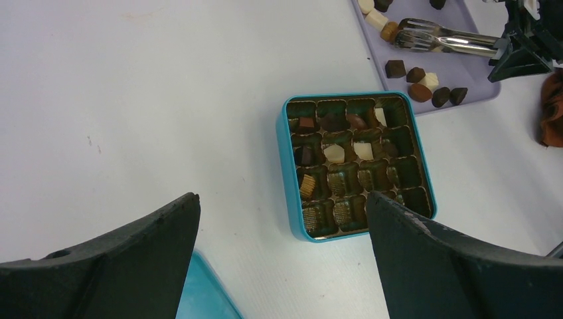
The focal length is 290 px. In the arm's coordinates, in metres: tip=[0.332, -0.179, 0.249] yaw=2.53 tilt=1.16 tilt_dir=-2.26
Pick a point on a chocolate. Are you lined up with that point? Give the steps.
Chocolate: pixel (396, 71)
Spot straight below the gripper: (254, 223)
Gap right in the image: about 0.218 m
Gap up in the image: about 0.233 m
Image right, in the arm's axes = (cos(yaw), sin(yaw)) = (cos(2.53), sin(2.53)) = (-0.819, 0.574)
Image up, in the arm's axes = (-sin(yaw), cos(yaw)) = (-0.574, -0.819)
Move = gap right * image right + gap up * image up = 0.218 * (-0.819, 0.574) + 0.233 * (-0.574, -0.819) = (-0.312, -0.066) m
Goal = tip + move = (0.332, -0.179) + (-0.312, -0.066) = (0.020, -0.245) m
Distance to move = sqrt((-0.312)^2 + (-0.066)^2) = 0.319 m
Lined up (within 0.02 m)? 0.319 >= 0.02, so no
